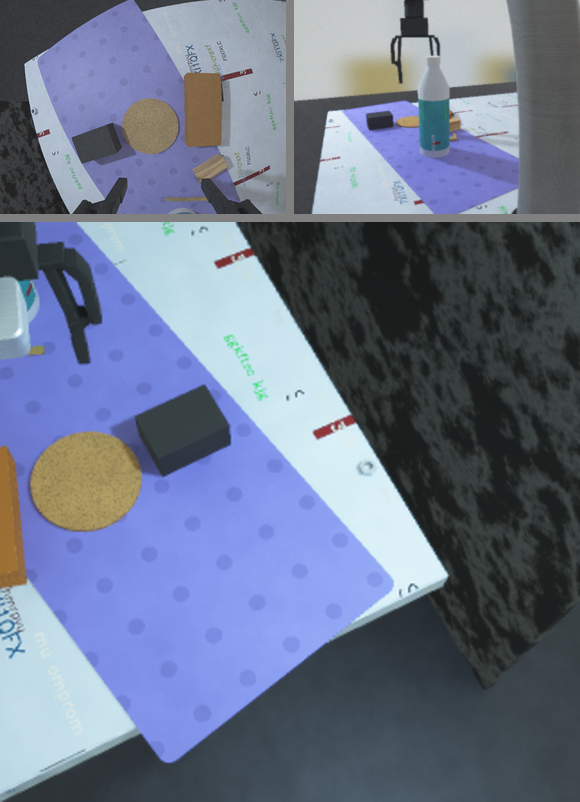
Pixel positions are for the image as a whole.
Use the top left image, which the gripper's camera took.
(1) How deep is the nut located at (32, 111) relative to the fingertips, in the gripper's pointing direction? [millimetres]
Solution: 120 millimetres.
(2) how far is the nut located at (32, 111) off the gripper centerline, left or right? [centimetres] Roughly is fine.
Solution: Left by 26 centimetres.
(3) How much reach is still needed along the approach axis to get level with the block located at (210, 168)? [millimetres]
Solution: 95 millimetres.
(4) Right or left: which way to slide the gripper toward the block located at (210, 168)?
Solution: Right.
